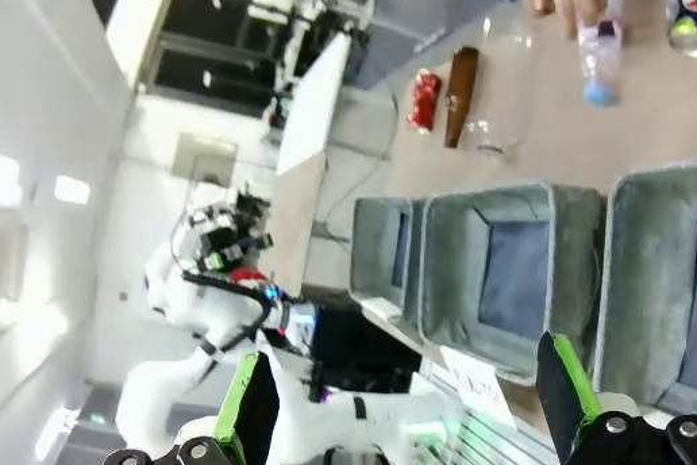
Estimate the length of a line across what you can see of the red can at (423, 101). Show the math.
Actual size ≈ 13.1 cm
Opposite edges: (418, 130), (430, 72)
Apparent size = √((430 - 418)² + (130 - 72)²) = 59 px
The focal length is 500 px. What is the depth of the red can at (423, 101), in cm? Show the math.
Depth = focal length × actual size / apparent size = 500 × 13.1 / 59 = 111.0 cm
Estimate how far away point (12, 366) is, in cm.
302.7
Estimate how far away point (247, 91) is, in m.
5.537
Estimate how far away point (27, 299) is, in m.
3.232
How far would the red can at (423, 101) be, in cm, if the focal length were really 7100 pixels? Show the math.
Depth = focal length × actual size / apparent size = 7100 × 13.1 / 59 = 1576.4 cm
